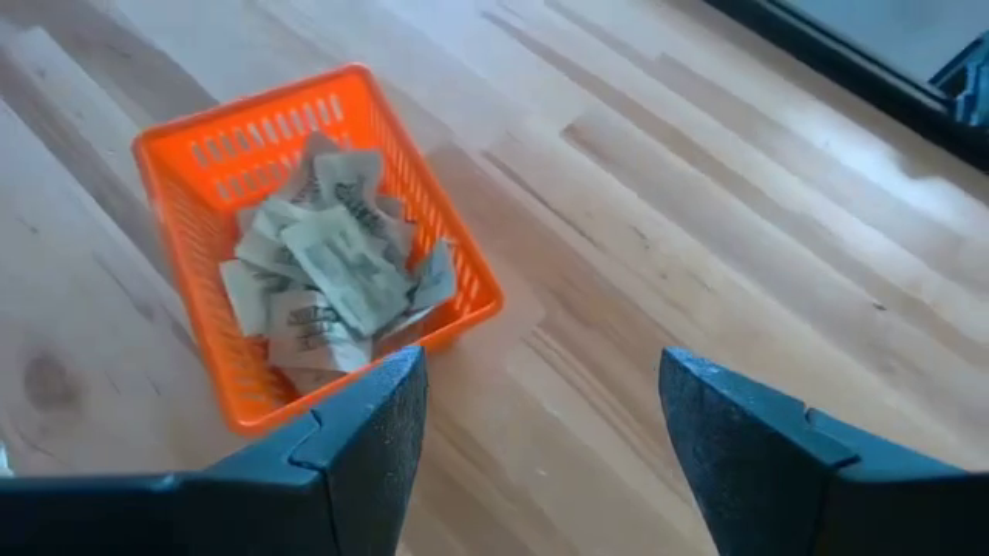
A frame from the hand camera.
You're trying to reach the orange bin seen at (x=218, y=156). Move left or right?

left

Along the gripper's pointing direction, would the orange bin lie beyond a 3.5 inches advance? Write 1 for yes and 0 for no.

1

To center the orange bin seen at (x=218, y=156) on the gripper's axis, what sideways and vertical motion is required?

left by 5.9 inches / up by 1.0 inches

